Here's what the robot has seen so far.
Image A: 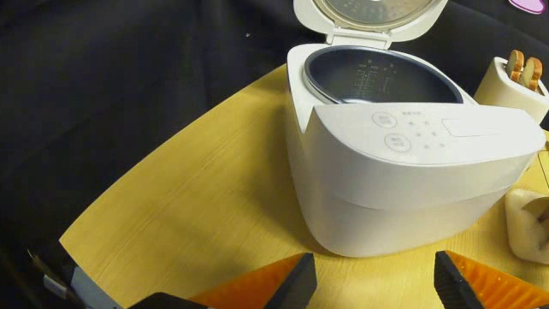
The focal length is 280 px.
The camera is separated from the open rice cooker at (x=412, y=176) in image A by 15.5 cm.
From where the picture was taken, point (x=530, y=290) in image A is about 6.3 cm away.
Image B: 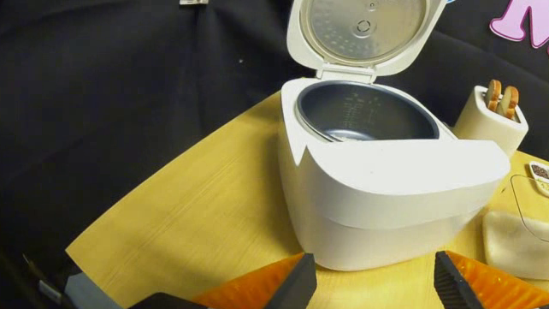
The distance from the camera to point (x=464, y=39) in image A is 51.8 cm.
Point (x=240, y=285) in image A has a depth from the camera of 12.0 cm.
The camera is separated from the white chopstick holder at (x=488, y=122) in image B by 38.4 cm.
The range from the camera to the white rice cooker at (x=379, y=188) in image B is 19.0 cm.
